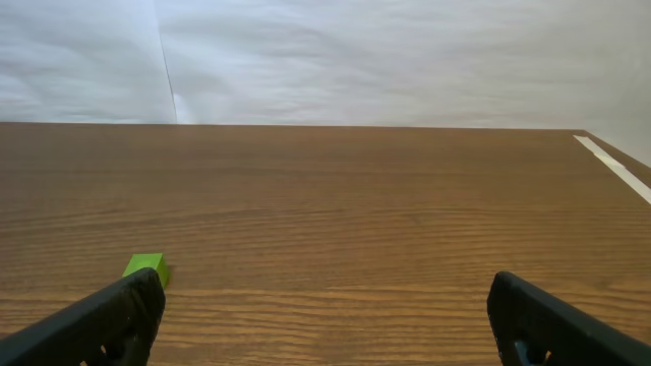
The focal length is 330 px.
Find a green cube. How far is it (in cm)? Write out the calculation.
Position in the image: (143, 260)
Edges: (130, 261), (168, 272)
Size in the image = sqrt((168 - 130)^2 + (272 - 261)^2) = 40 px
Real size: about 3.5 cm
Depth = focal length * real size / size in the image = 330 * 3.5 / 40 = 28.9 cm
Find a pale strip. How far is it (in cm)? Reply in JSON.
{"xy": [613, 164], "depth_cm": 55.6}
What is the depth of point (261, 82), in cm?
59.8
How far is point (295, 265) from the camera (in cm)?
34.0
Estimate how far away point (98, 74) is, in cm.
57.5
